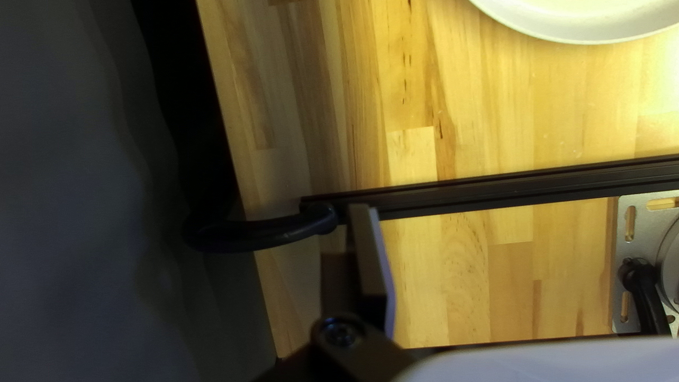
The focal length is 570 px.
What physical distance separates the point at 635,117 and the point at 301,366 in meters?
0.385

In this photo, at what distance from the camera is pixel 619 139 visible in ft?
1.367

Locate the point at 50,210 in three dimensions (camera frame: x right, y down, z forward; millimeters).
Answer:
(-195, 13, 365)

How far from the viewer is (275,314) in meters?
0.482

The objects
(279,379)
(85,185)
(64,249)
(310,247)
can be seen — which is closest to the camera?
(279,379)

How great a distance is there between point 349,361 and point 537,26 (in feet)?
1.113

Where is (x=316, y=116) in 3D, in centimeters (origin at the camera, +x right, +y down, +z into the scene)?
(-1.7, -5.4, 41.6)

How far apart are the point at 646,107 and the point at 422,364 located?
395 mm

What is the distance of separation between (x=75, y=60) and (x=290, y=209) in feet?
0.649

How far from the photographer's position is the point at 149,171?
1.642ft

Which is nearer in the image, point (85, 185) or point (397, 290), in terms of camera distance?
point (85, 185)

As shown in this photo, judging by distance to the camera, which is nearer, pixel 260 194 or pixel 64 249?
pixel 64 249

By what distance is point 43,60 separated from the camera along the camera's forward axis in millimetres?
382

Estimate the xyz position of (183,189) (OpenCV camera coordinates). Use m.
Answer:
(-0.155, -0.002, 0.549)

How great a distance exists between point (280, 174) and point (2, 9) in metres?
0.212

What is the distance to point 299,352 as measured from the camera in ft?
0.338

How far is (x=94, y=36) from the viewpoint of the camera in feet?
1.462

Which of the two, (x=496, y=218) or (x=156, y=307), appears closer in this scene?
(x=496, y=218)

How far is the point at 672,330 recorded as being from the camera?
43.8cm

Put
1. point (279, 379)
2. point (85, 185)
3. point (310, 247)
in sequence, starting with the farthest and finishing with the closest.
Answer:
point (310, 247) → point (85, 185) → point (279, 379)

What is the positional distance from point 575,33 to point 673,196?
14.3 centimetres

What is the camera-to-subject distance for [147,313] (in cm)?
46.3

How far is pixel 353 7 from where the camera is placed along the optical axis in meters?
0.389
